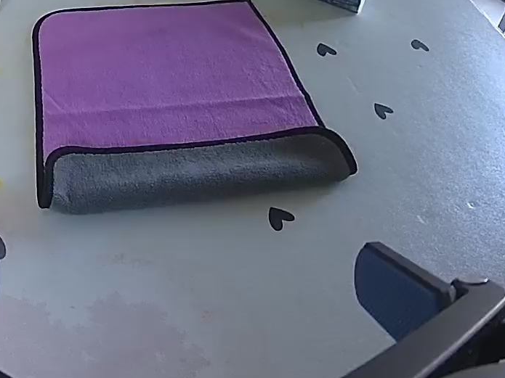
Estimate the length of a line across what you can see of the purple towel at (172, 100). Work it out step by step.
Real span ≈ 29.1 cm
Opposite edges: (37, 115), (301, 87)
Span in the image = √((301 - 37)² + (115 - 87)²) = 265 px
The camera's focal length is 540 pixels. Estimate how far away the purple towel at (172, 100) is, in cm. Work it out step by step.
Distance = focal length · real span / span in the image = 540 · 29.1 / 265 = 59.3 cm
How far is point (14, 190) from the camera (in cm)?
46.5
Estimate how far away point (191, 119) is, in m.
0.55
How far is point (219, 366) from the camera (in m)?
0.37
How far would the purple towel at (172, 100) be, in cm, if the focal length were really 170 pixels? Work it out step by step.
Distance = focal length · real span / span in the image = 170 · 29.1 / 265 = 18.7 cm
